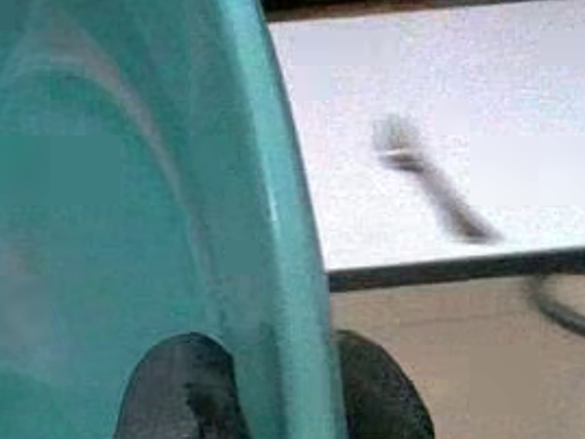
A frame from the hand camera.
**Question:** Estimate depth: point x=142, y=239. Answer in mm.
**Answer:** 114mm

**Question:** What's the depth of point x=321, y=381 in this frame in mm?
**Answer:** 62mm

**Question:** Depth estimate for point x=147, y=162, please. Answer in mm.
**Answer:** 113mm

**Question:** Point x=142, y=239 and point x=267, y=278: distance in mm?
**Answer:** 53mm

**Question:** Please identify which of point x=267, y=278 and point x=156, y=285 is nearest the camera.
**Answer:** point x=267, y=278

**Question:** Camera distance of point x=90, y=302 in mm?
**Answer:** 126mm

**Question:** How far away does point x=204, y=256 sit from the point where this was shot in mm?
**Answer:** 98mm

